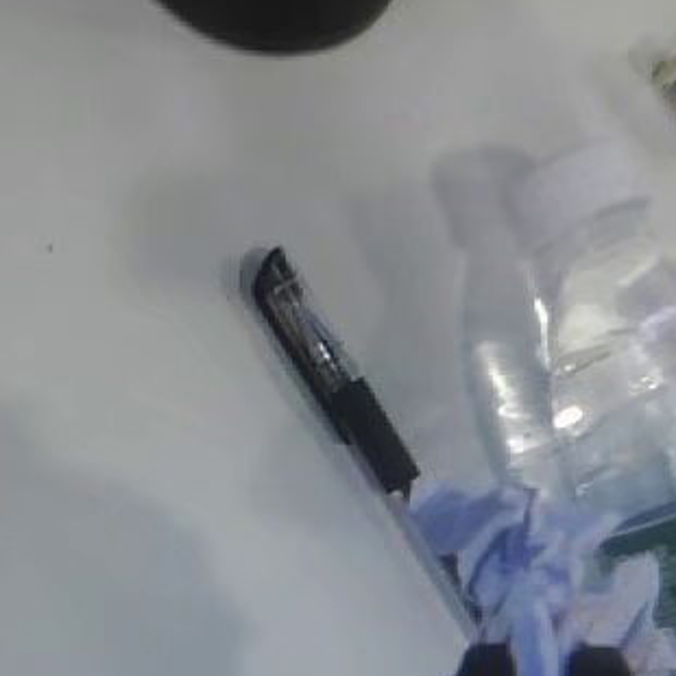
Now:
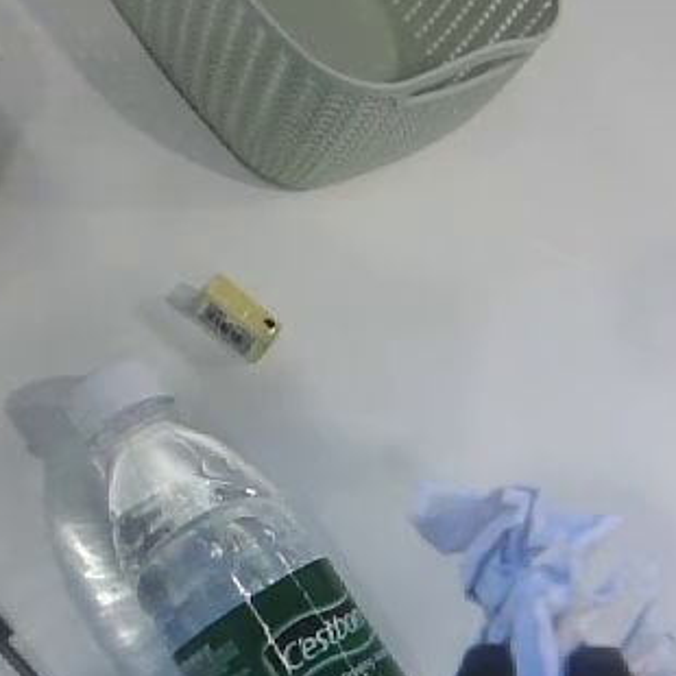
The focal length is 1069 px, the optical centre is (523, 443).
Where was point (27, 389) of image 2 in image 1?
[455, 156]
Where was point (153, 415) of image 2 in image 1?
[627, 226]
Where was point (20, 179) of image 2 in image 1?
out of view
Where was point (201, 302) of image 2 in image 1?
out of view
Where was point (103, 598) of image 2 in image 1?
[515, 444]
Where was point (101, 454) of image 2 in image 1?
[539, 261]
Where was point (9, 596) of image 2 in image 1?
[413, 421]
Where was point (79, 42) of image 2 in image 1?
out of view
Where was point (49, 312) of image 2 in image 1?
[488, 55]
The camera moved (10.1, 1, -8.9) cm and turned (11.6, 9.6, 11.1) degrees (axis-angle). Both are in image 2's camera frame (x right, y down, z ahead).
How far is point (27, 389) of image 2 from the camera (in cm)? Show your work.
Same point in image 1: (455, 156)
Lens distortion: small
With the camera's turn undone = (455, 156) rotated by (-11.6, -9.6, -11.1) degrees = (243, 409)
Disparity in x = 243 - 27 = 216 px
Pixels from centre = 243 - 523 = -280 px
Depth = (focal length × move right - pixels from centre × move ahead) / disparity = (1069 × 10.1 - (-280) × (-8.9)) / 216 = (10796.9 - 2492) / 216 = 8304.9 / 216 = 38.4 cm
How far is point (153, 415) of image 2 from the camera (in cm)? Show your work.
Same point in image 1: (627, 226)
Lens distortion: small
With the camera's turn undone = (627, 226) rotated by (-11.6, -9.6, -11.1) degrees = (426, 446)
Disparity in x = 426 - 153 = 273 px
Pixels from centre = 426 - 523 = -97 px
Depth = (focal length × move right - pixels from centre × move ahead) / disparity = (1069 × 10.1 - (-97) × (-8.9)) / 273 = (10796.9 - 863.3) / 273 = 9933.6 / 273 = 36.4 cm
